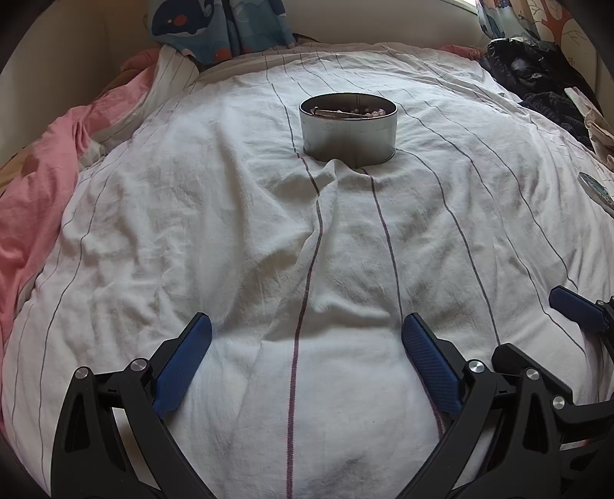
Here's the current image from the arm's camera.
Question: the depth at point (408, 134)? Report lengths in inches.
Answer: Its depth is about 8.7 in.

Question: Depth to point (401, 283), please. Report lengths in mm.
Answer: About 116 mm.

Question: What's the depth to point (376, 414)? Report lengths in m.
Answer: Around 0.068 m.

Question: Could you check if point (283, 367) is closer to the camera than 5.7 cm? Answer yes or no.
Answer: No

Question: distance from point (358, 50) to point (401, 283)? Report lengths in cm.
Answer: Straight line: 90.8 cm.

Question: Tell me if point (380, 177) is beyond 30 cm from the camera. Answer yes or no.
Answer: No

